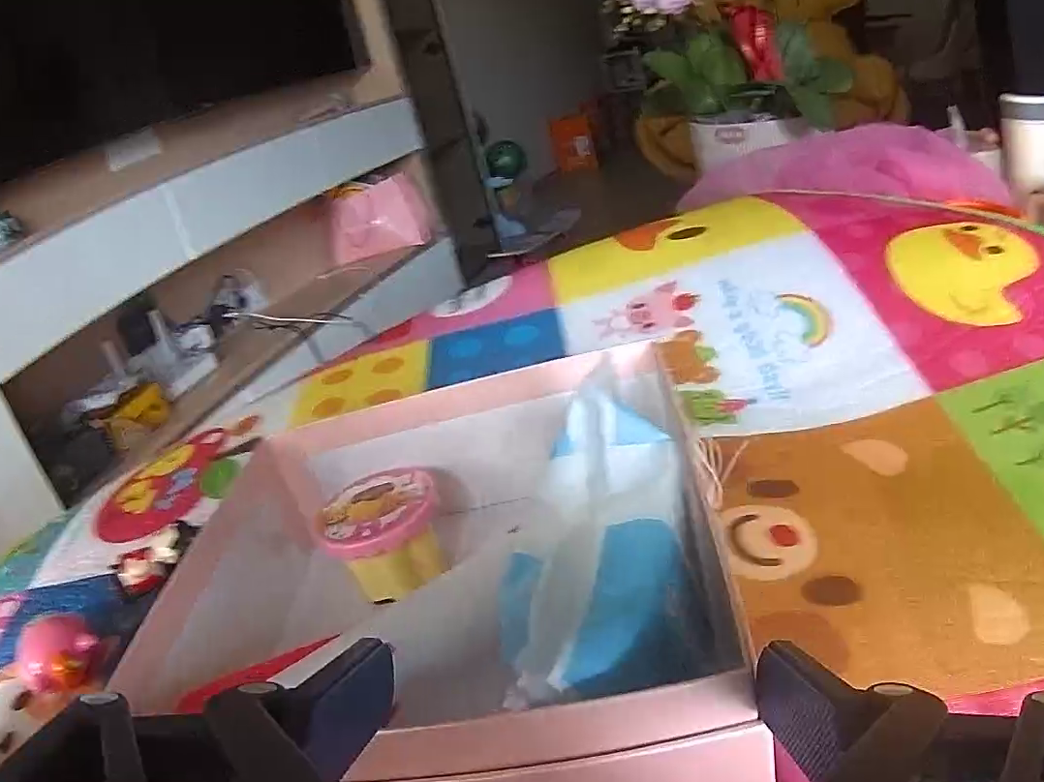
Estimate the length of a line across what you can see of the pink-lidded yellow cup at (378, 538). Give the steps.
Actual size ≈ 3.8 cm
Edge pixels: (331, 555), (434, 520)
Size in the image = √((434 − 331)² + (555 − 520)²) = 109 px
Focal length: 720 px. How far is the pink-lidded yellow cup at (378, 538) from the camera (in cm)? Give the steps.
Distance = focal length × actual size ÷ size in the image = 720 × 3.8 ÷ 109 = 25.1 cm
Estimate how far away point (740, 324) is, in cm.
45.0
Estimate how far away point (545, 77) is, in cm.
393.8
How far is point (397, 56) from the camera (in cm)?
209.9
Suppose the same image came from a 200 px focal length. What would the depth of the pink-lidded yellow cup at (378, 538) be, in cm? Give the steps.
Distance = focal length × actual size ÷ size in the image = 200 × 3.8 ÷ 109 = 7.0 cm
